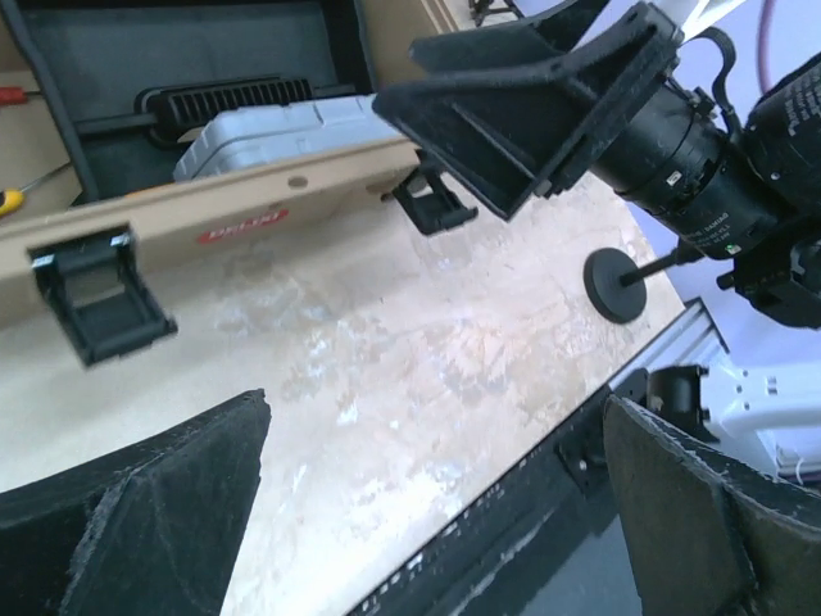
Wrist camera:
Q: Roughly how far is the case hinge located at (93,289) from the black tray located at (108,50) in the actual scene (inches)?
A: 9.0 in.
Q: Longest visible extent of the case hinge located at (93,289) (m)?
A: 0.068 m.
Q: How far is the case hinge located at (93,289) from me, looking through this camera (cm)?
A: 31.9 cm.
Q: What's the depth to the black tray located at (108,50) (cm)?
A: 42.7 cm.
